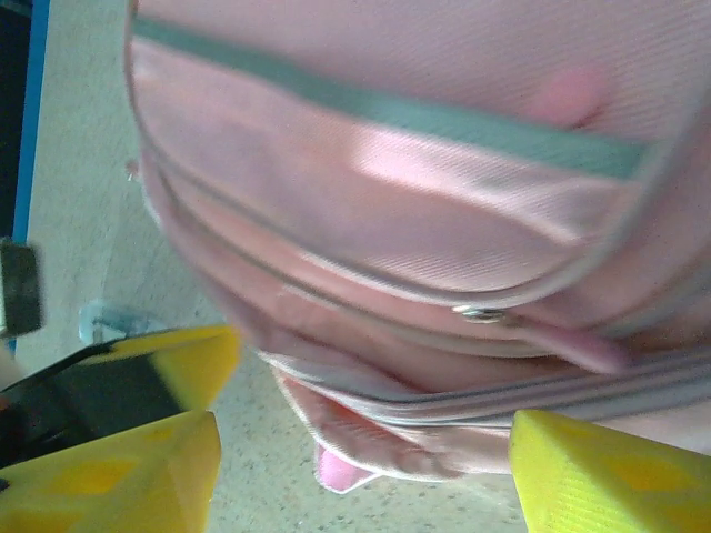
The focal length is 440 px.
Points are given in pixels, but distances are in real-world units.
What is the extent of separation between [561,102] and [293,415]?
233 millimetres

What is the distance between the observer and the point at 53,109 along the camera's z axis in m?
0.51

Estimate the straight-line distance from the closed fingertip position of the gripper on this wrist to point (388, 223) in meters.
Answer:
0.07

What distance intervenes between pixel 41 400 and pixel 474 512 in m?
0.19

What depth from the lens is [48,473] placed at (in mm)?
66

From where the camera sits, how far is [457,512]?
8.20 inches

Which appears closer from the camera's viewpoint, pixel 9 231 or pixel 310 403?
pixel 310 403

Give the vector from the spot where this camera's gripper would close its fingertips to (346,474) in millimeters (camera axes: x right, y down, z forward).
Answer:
(-7, 71, 131)

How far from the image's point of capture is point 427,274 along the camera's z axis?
0.13m

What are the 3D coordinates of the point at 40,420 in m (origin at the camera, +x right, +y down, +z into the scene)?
(-0.123, 0.058, 0.168)

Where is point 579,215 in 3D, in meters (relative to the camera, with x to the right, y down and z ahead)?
(0.055, -0.014, 0.106)

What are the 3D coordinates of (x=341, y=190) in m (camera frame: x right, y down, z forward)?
(-0.005, -0.026, 0.143)

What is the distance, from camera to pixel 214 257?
0.634 ft

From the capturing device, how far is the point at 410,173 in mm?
126

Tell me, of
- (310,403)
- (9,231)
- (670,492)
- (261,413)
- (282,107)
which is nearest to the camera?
(670,492)

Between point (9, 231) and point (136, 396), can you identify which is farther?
point (9, 231)

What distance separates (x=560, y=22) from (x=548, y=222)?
0.05 meters

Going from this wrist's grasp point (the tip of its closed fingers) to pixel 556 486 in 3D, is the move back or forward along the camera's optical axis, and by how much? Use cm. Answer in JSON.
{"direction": "back", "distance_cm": 2.0}

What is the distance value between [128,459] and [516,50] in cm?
12.0

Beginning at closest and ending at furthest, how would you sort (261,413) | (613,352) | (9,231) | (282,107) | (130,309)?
1. (613,352)
2. (282,107)
3. (261,413)
4. (130,309)
5. (9,231)

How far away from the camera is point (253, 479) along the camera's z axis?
0.29 meters

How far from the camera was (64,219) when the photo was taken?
48.8 cm

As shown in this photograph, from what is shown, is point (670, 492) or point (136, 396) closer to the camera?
point (670, 492)

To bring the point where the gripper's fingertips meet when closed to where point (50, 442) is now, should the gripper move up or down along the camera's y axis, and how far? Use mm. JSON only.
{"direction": "down", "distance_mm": 32}

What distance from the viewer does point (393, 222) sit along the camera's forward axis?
0.440 ft

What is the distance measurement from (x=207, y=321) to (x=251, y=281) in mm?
161
